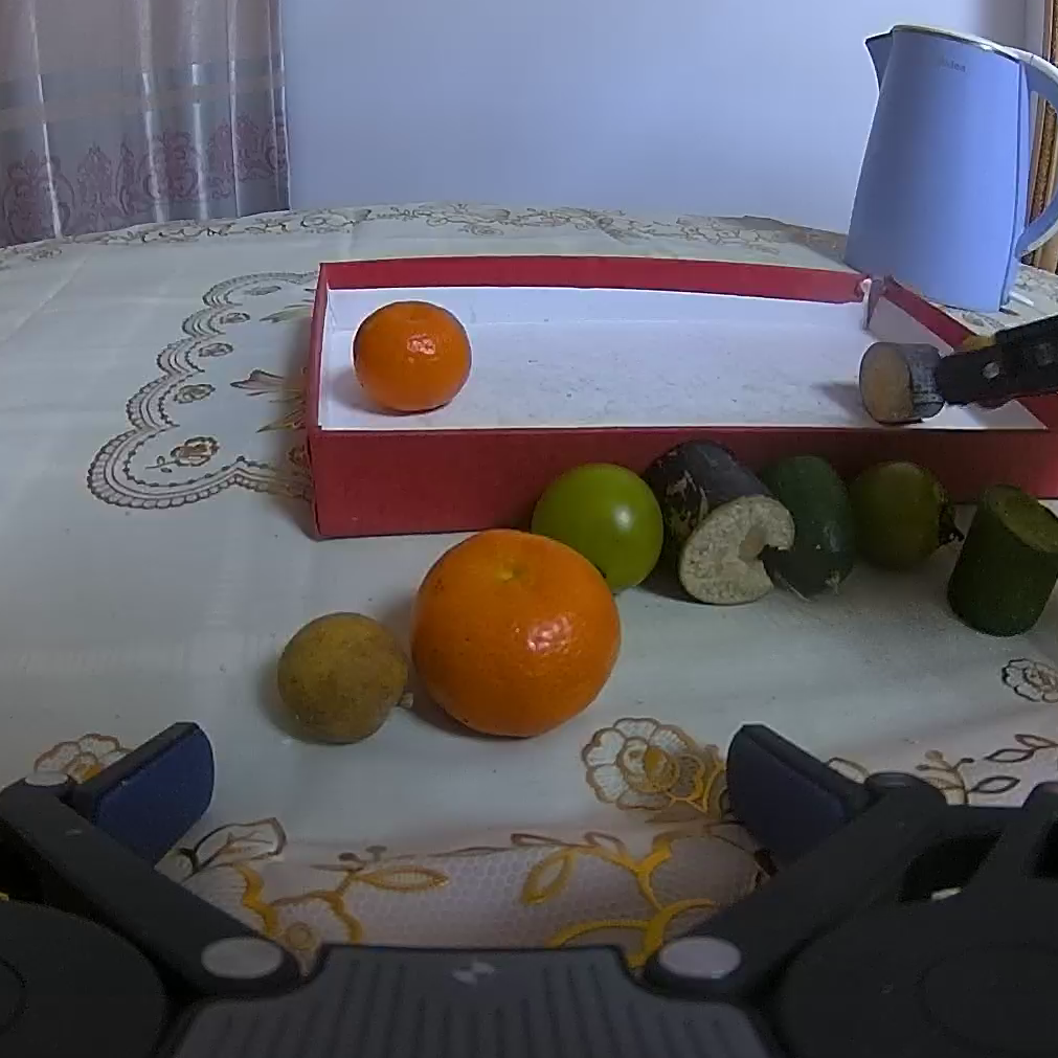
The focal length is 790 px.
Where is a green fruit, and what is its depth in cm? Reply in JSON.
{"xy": [595, 508], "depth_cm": 19.3}
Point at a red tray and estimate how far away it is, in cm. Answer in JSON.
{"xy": [595, 361], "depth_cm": 33.6}
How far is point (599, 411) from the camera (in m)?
0.294
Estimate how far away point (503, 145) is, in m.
1.138
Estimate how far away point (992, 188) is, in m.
0.472
